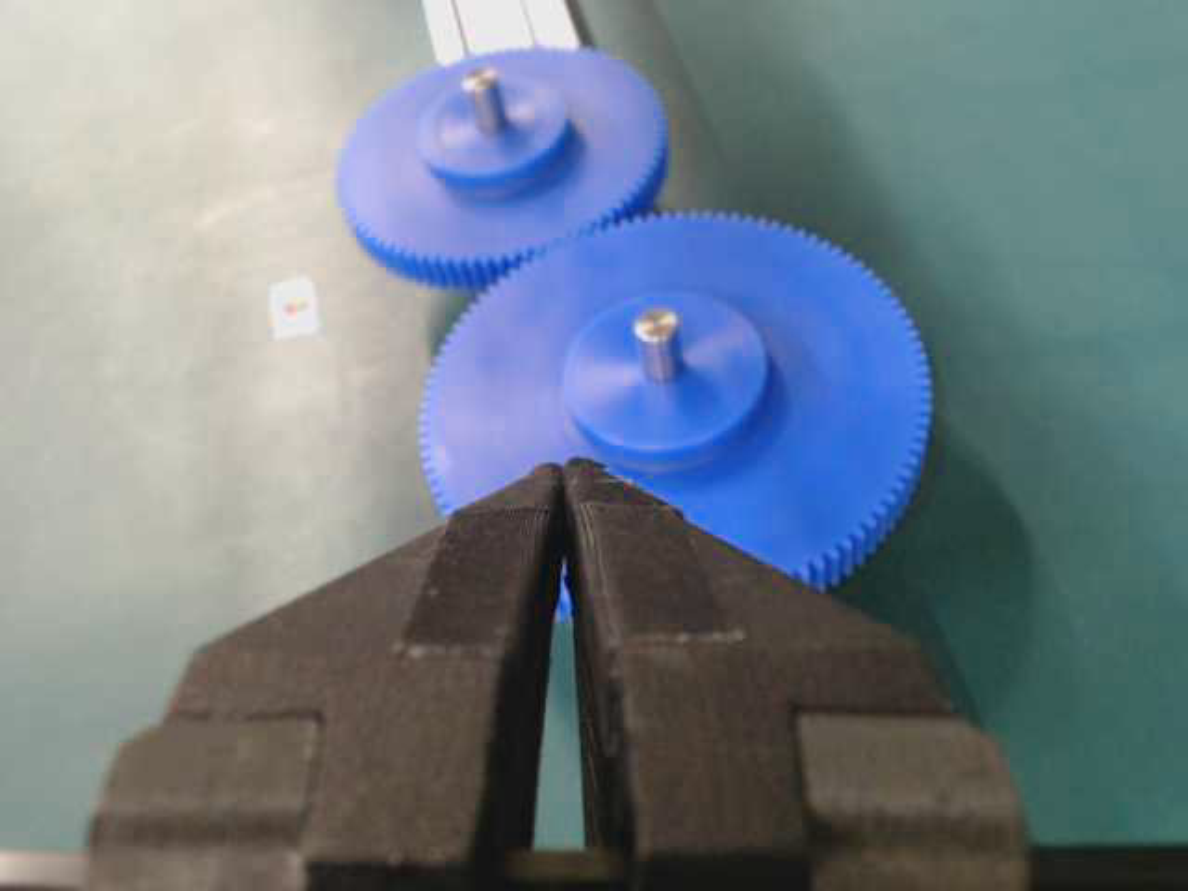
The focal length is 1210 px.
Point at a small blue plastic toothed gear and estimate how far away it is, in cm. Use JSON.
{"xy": [496, 156], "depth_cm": 41.3}
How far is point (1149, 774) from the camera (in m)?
0.319
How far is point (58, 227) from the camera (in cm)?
53.1
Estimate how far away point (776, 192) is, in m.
0.469
